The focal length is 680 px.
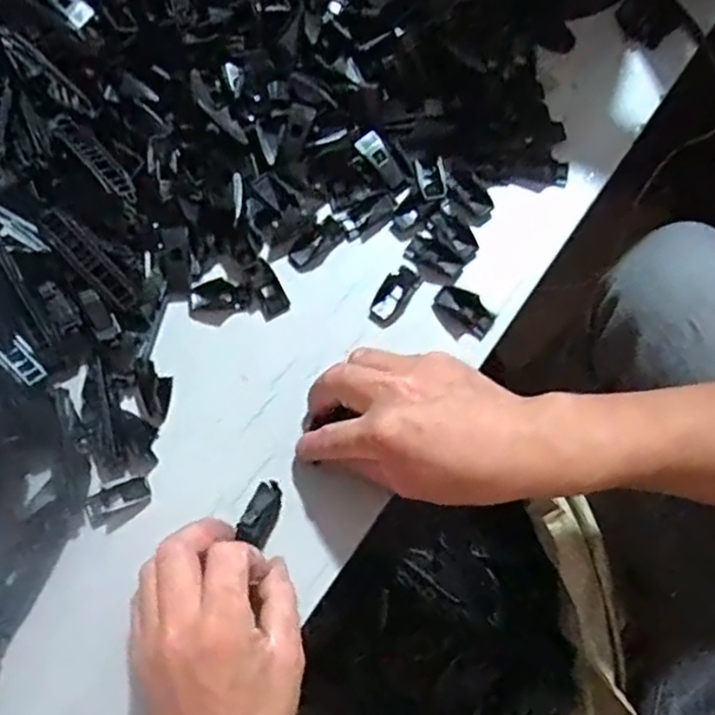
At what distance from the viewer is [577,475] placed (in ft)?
1.223

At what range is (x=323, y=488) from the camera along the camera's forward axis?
43.9 cm

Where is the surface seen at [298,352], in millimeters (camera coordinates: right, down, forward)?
(-40, -2, 472)

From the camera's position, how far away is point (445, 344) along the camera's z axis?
1.535 ft

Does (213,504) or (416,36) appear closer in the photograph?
(213,504)

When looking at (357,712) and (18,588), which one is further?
(357,712)

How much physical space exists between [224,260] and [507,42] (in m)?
0.279

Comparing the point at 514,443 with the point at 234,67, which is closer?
the point at 514,443

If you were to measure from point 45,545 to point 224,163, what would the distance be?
0.912 feet

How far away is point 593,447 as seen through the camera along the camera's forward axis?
1.220ft

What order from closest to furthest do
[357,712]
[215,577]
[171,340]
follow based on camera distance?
[215,577] < [171,340] < [357,712]

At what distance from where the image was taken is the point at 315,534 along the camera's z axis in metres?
0.428

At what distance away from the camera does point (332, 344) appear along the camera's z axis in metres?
0.471

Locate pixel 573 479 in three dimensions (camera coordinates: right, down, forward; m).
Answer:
(0.120, 0.068, 0.373)

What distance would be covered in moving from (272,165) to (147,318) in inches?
5.43

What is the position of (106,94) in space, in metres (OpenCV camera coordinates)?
(-0.175, -0.182, 0.503)

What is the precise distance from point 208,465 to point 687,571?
0.476 metres

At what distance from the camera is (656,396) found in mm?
388

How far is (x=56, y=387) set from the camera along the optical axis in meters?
0.448

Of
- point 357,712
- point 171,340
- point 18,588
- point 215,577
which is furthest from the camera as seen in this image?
point 357,712

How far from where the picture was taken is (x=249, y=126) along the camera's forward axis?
0.493 metres

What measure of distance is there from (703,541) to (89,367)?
55.3 centimetres

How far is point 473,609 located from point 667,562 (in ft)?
0.747
